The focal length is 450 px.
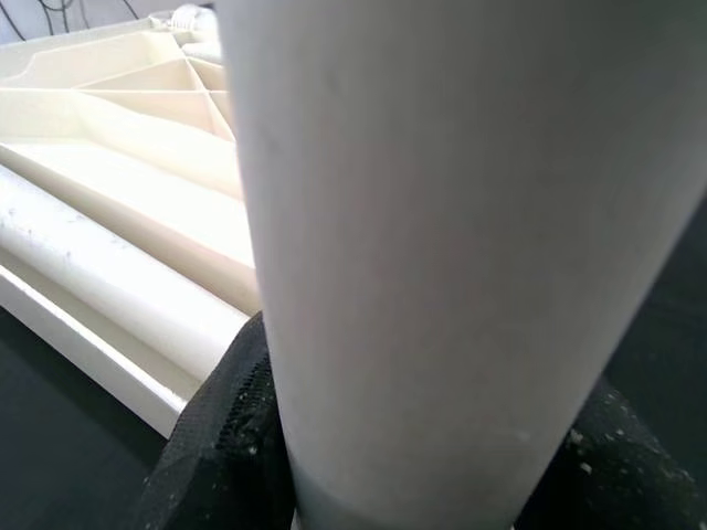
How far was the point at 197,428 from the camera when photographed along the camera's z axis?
6.0cm

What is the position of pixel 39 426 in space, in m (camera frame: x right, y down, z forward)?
(-0.104, 0.053, 0.146)

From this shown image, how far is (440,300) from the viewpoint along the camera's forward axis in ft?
0.158

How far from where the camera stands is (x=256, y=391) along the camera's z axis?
0.062 meters

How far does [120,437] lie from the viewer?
143mm

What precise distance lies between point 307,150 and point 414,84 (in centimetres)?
1.2

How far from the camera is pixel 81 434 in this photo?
14.4cm

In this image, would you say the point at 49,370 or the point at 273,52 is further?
the point at 49,370

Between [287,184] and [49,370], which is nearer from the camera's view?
[287,184]

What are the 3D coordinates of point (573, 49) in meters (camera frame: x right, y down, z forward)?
(0.017, -0.017, 0.035)

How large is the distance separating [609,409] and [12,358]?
0.607ft

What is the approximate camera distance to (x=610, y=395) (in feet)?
0.208

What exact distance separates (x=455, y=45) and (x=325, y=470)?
50 mm

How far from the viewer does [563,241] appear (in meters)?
0.044

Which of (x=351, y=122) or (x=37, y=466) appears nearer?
(x=351, y=122)

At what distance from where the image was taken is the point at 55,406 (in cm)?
15.0

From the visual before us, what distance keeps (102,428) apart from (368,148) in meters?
0.147

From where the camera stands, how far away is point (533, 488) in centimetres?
6.0

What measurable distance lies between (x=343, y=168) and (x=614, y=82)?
0.079 feet

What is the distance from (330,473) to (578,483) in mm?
31

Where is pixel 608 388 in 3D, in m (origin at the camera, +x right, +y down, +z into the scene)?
(0.036, 0.018, 0.065)
